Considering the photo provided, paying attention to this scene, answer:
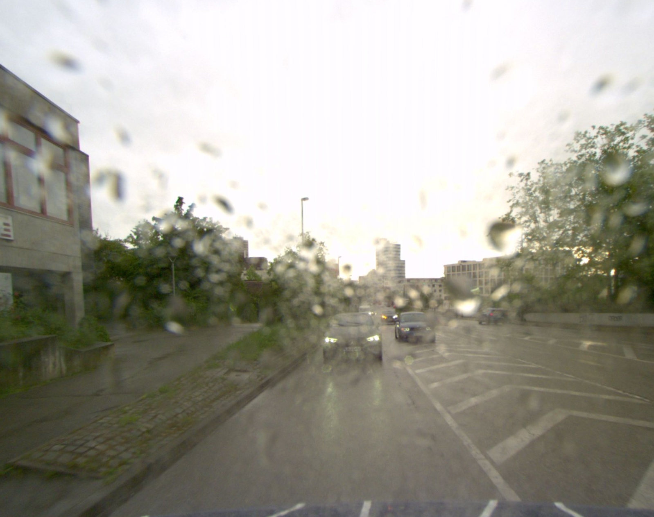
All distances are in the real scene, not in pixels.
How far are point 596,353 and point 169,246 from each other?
23.0 meters

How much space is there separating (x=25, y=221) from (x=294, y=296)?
11.2 m

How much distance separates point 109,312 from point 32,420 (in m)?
27.1

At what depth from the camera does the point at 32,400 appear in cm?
665

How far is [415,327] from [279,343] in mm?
7022

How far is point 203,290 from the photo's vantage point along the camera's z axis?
78.9 ft

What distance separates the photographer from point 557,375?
788 centimetres

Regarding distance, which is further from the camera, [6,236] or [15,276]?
[15,276]

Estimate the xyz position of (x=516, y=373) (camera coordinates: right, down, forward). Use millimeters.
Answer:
(4644, 2789, 8313)

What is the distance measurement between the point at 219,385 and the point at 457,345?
11.6m

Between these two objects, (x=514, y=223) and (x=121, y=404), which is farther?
(x=514, y=223)

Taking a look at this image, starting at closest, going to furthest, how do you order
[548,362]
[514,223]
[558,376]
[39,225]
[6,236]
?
[558,376] → [548,362] → [6,236] → [39,225] → [514,223]

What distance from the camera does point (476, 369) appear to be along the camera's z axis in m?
9.17

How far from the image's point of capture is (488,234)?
36297 mm

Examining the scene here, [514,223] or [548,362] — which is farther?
[514,223]

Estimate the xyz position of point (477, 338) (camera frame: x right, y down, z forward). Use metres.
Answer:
(7.91, 4.14, 18.26)

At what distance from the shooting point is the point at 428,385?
7.56 m

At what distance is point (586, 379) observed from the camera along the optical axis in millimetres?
7288

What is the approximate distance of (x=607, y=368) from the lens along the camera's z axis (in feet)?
27.7

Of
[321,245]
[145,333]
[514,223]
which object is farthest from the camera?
[321,245]

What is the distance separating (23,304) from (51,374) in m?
3.09

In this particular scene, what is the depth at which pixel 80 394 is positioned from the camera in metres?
6.96

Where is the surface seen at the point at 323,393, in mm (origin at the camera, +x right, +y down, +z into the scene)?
(-48, 2769, 7324)
